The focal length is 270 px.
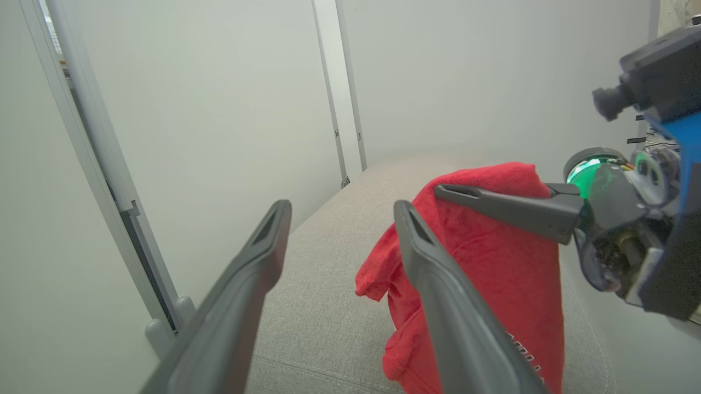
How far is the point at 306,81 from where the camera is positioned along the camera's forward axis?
1.186 metres

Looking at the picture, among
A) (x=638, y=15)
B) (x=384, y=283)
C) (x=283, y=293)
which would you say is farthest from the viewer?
(x=638, y=15)

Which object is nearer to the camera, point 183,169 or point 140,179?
point 140,179

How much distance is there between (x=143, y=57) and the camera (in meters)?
0.564

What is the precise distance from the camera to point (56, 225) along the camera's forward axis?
1.403ft

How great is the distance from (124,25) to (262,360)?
0.691 meters

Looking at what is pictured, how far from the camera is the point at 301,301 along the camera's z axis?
0.379m

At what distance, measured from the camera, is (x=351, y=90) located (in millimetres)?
1310

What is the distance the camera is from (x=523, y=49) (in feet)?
3.167

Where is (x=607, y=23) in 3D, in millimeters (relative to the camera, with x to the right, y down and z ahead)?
(861, -556, 841)

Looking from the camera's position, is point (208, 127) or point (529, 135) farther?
point (529, 135)

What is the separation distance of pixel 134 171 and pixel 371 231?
512 mm

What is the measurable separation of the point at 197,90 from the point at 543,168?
127.4 centimetres

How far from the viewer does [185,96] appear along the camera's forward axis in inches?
25.87

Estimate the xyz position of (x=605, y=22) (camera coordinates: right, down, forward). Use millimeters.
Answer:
(857, -558, 843)

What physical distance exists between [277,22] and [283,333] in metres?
1.074

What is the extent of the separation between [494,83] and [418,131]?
1.160 feet

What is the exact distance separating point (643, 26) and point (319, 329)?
1.312 meters

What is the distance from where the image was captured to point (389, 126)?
4.255 feet

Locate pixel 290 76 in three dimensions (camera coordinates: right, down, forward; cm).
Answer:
(-24.5, -45.3, 107.7)

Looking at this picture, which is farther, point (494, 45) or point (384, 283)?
point (494, 45)

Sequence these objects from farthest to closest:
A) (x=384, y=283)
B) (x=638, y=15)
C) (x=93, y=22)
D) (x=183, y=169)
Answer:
(x=638, y=15) > (x=183, y=169) > (x=93, y=22) > (x=384, y=283)

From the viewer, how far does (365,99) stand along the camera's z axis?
4.248ft
